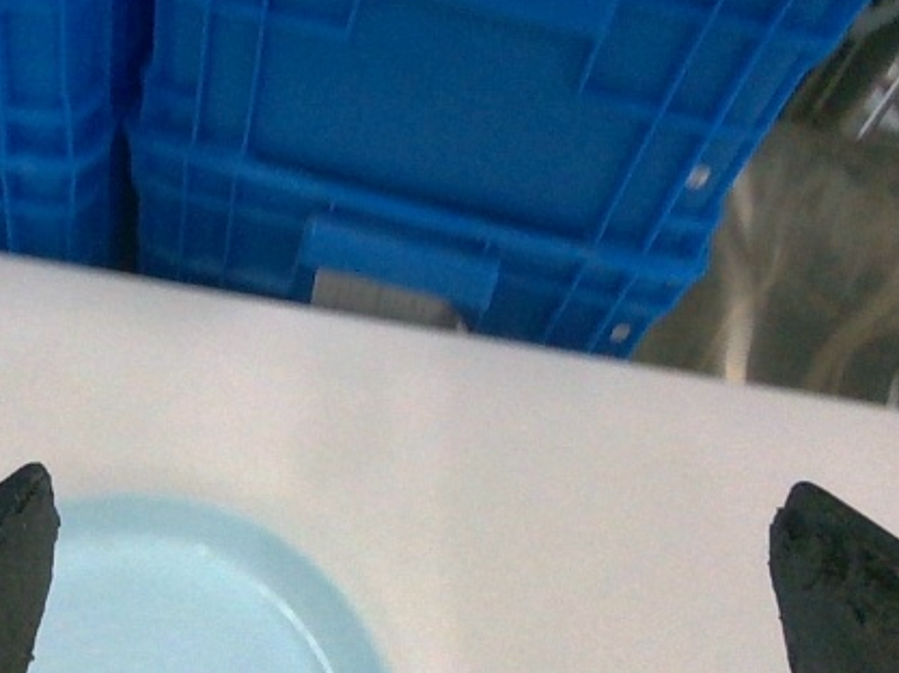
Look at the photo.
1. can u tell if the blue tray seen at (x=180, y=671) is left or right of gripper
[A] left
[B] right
A
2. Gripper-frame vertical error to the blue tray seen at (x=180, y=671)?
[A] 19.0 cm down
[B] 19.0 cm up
A
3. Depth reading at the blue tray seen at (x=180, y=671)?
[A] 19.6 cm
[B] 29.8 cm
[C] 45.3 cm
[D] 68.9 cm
B
